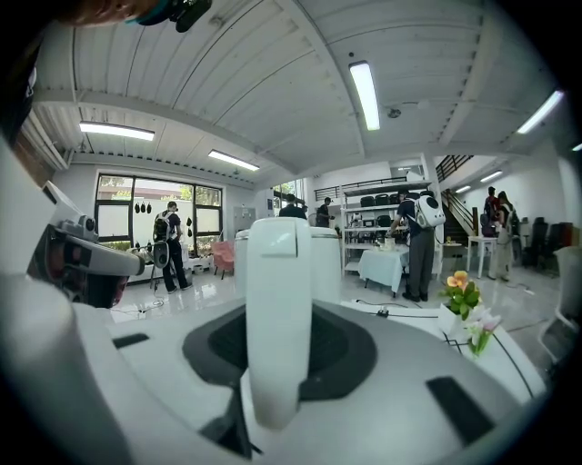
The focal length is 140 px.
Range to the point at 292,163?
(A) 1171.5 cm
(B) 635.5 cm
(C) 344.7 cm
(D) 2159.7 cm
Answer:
C
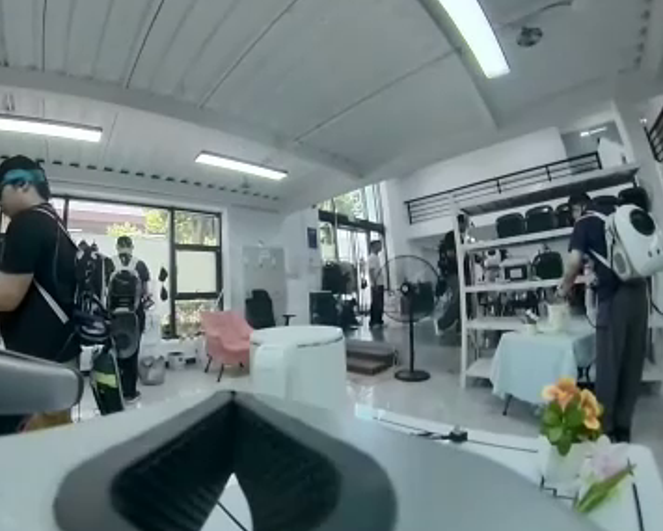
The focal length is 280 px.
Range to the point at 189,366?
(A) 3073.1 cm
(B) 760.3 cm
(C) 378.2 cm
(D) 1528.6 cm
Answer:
C
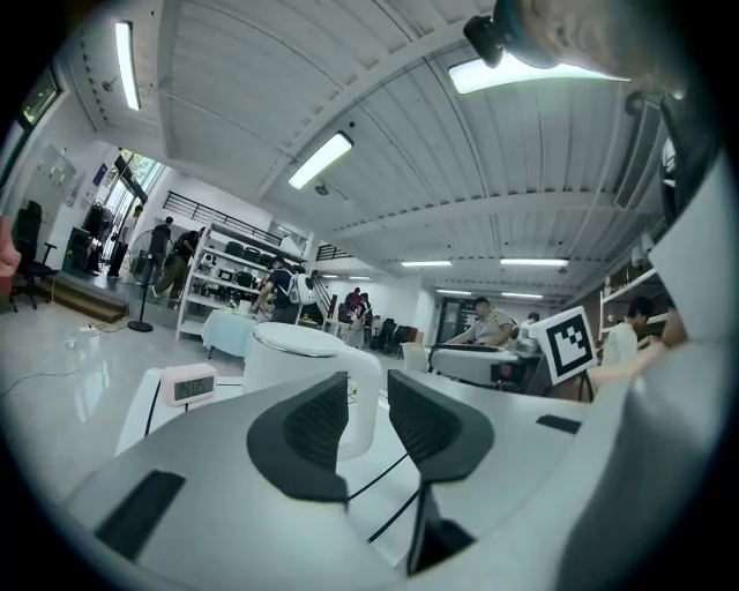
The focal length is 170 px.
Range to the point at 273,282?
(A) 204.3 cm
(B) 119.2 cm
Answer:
A
